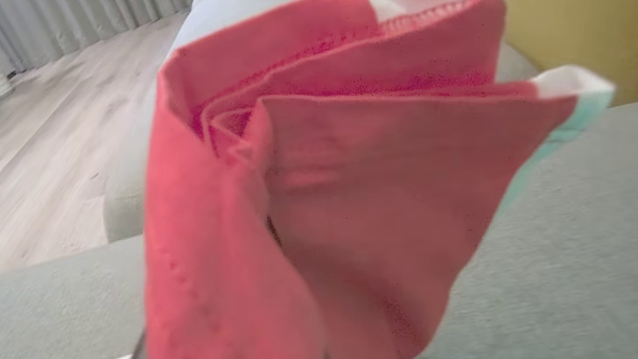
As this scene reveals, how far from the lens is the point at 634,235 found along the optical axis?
0.824 ft

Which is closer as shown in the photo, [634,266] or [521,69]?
[634,266]

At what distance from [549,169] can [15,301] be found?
1.365ft

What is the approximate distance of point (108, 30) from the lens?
3302 mm

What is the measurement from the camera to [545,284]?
0.235 meters

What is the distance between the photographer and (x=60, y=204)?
1229mm

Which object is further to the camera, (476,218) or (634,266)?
(634,266)

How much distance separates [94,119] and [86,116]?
0.123 meters

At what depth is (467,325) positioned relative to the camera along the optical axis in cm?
22.2

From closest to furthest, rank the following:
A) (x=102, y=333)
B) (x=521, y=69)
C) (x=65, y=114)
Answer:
(x=102, y=333)
(x=521, y=69)
(x=65, y=114)

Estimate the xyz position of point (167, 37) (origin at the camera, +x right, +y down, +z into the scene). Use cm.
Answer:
(-97.4, -93.0, 267.6)

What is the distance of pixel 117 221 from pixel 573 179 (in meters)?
0.457

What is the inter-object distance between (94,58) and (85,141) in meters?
1.570

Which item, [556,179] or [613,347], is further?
[556,179]

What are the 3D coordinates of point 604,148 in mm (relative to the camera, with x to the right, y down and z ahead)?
(187, -21, 327)

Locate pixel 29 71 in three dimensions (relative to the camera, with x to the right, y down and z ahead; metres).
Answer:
(-2.448, -0.935, 3.266)

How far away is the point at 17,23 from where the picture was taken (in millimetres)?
3126

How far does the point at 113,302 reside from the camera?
0.936 feet

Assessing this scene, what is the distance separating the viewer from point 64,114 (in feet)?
6.550

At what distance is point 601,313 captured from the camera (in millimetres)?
217

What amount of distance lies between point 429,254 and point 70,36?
155.70 inches

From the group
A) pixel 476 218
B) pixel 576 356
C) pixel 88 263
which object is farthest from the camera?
pixel 88 263
